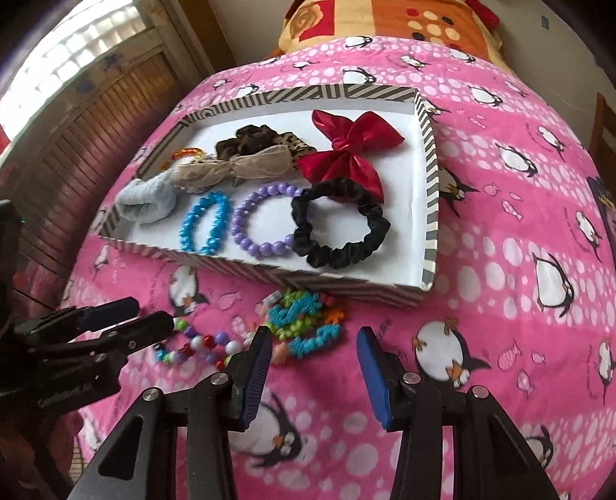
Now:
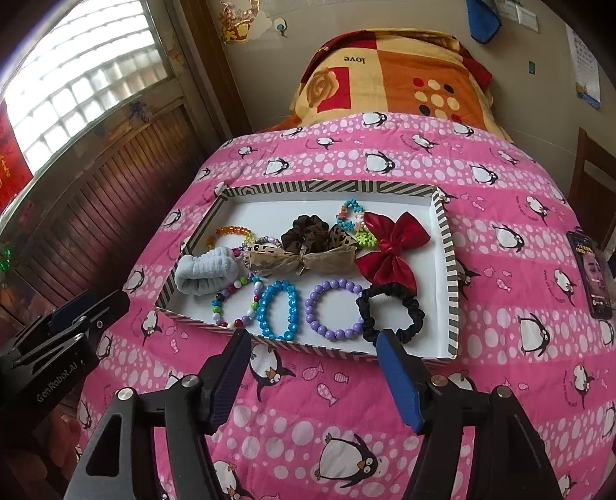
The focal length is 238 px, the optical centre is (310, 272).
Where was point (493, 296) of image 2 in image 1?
[497, 219]
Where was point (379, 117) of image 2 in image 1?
[364, 40]
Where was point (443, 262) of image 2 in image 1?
[423, 169]
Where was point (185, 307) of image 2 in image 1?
[129, 234]
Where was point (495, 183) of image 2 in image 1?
[499, 106]
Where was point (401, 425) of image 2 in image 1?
[341, 396]
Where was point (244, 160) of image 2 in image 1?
[216, 91]
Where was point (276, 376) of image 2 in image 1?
[192, 304]
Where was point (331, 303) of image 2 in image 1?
[266, 212]
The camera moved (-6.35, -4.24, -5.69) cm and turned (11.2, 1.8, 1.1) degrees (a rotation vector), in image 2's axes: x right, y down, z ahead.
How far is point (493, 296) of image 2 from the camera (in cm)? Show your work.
In image 1: (497, 219)
Lens distortion: too large to triangulate
Estimated depth ~ 20.8 cm
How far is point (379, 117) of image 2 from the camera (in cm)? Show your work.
In image 1: (364, 40)
Lens distortion: too large to triangulate
Estimated depth ~ 39.7 cm
